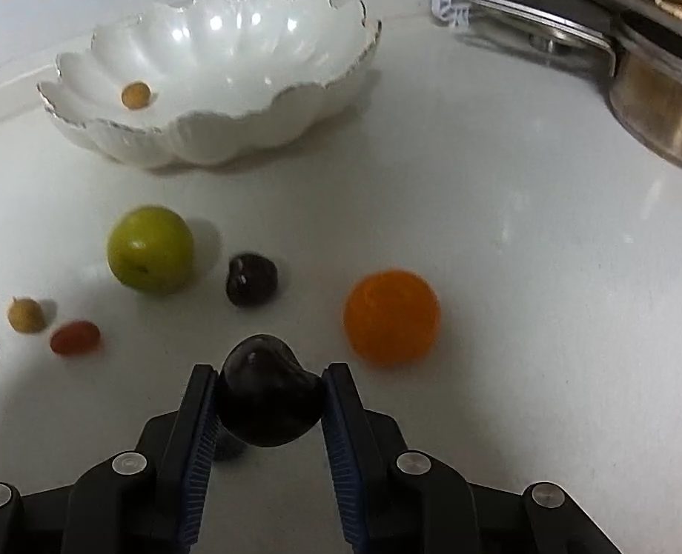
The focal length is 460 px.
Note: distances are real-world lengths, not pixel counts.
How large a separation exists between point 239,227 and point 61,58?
25.1cm

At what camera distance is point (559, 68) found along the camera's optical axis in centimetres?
43.4

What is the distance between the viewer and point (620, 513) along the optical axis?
0.16 metres

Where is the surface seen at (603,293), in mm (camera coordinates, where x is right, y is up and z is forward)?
(158, -12, 241)

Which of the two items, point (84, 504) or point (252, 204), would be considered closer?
point (84, 504)

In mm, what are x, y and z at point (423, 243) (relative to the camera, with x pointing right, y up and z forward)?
(49, 19, 267)

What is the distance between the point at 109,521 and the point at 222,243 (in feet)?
0.72

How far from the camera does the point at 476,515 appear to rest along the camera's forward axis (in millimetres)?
74

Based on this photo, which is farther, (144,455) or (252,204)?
(252,204)

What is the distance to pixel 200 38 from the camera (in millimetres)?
412

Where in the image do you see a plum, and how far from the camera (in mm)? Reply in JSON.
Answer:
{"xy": [267, 400], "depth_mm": 107}

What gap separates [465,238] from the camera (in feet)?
0.88

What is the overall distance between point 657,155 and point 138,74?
505mm

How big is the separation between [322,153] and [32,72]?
35.4 cm

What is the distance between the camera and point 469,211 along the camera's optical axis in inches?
11.20

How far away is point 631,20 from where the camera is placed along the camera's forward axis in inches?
11.70

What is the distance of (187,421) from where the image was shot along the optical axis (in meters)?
0.09

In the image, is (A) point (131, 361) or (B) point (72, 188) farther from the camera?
(B) point (72, 188)
